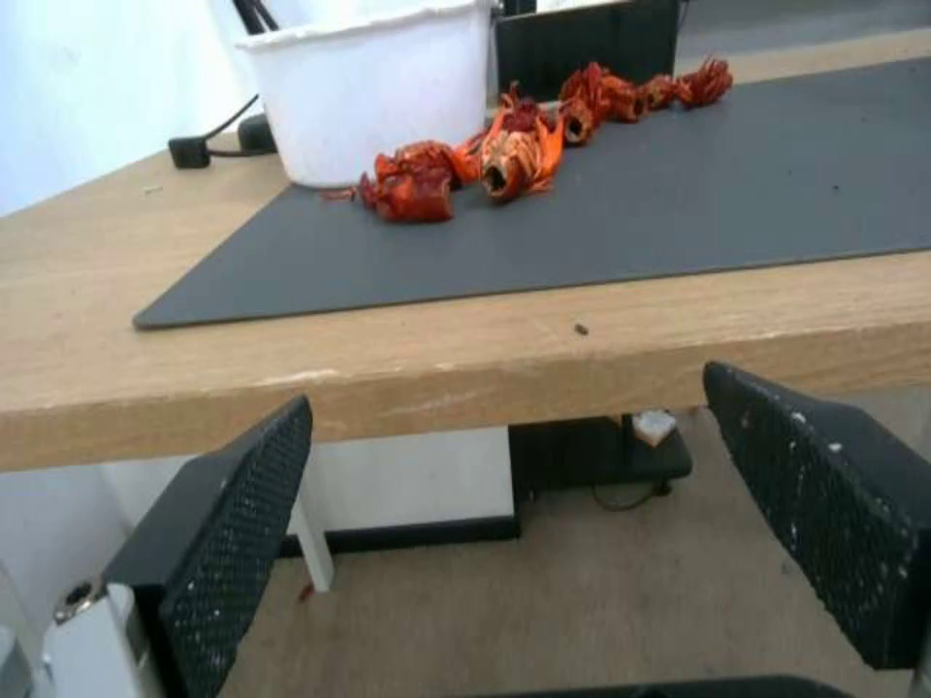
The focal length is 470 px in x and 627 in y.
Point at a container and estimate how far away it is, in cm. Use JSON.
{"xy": [357, 88], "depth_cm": 33.8}
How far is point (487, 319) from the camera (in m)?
0.197
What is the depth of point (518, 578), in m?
1.061
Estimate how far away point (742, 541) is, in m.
1.055
